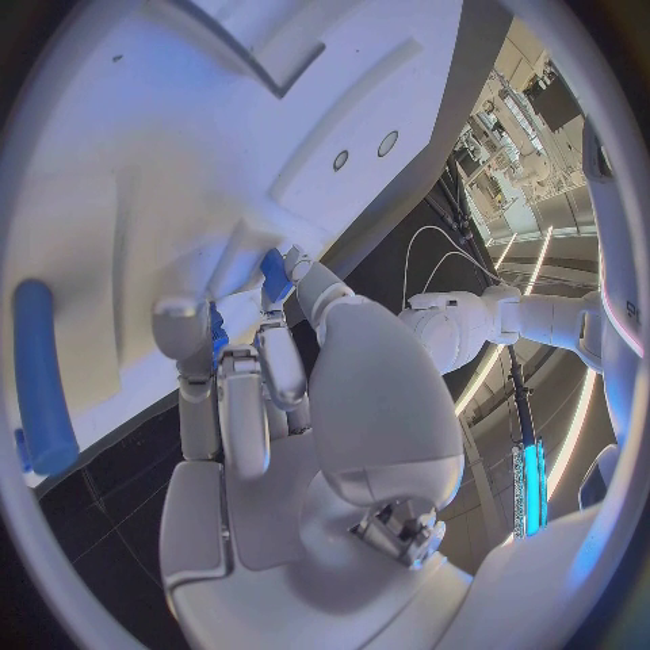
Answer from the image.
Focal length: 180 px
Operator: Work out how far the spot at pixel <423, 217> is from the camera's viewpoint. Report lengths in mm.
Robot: 556
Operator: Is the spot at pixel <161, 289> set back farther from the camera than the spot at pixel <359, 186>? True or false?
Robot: false
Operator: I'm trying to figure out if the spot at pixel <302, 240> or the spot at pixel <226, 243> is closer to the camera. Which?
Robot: spot at pixel <226, 243>
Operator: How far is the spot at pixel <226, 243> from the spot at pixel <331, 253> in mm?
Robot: 197
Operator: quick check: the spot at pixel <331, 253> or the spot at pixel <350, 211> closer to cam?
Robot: spot at pixel <350, 211>
